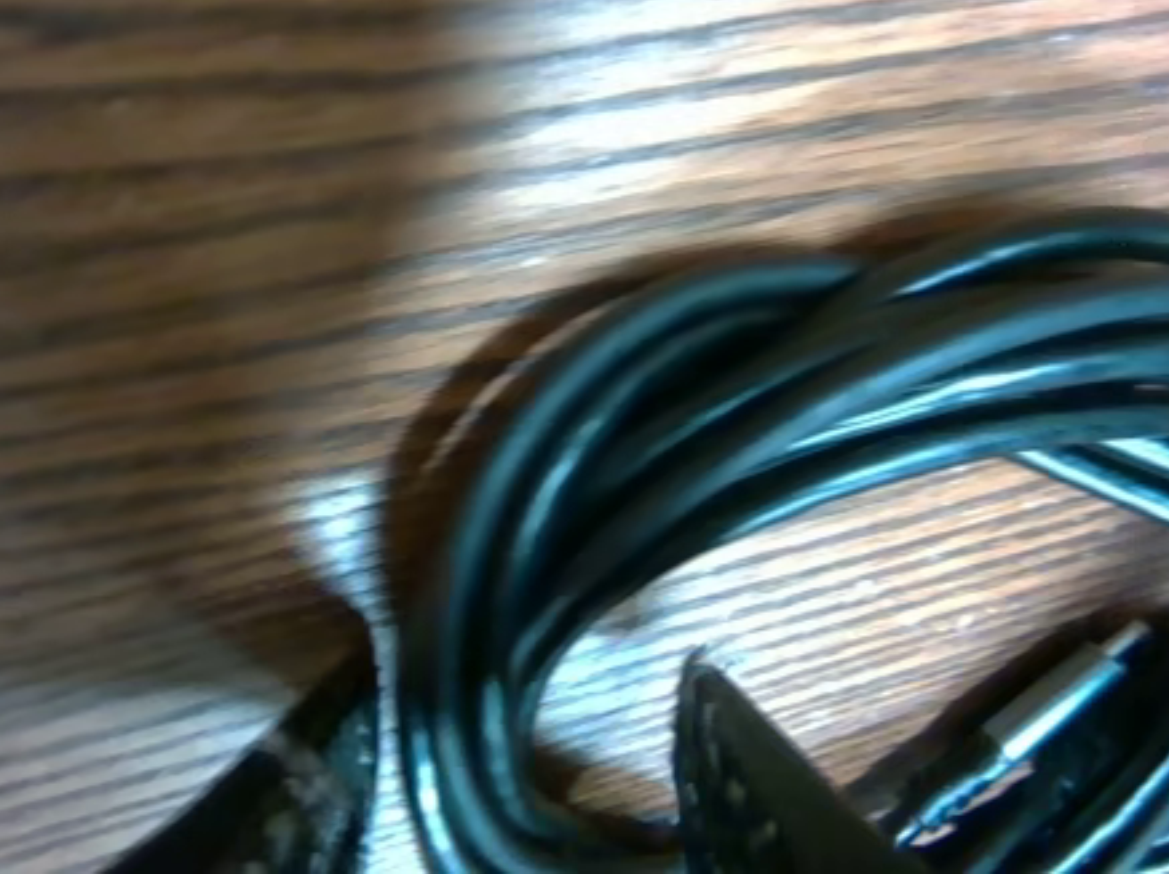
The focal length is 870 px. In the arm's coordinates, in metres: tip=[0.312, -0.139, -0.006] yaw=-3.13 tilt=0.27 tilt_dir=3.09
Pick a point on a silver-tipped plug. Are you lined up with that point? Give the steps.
Silver-tipped plug: pixel (1057, 698)
Spot straight below the gripper: (530, 701)
Gap right in the image ≈ 0.082 m
Gap up in the image ≈ -0.025 m
Image right, in the arm's axes = (cos(yaw), sin(yaw)) = (cos(-3.13), sin(-3.13)) = (-1.000, -0.012)
Image up, in the arm's axes = (-sin(yaw), cos(yaw)) = (0.012, -1.000)
Move = gap right × image right + gap up × image up = 0.082 × (-1.000, -0.012) + (-0.025) × (0.012, -1.000) = (-0.082, 0.024) m
Target = tip + move = (0.312, -0.139) + (-0.082, 0.024) = (0.230, -0.115) m
Distance to move = √((-0.082)² + 0.024²) = 0.085 m
Lined up (within 0.02 m)? 0.085 ≥ 0.02, so no
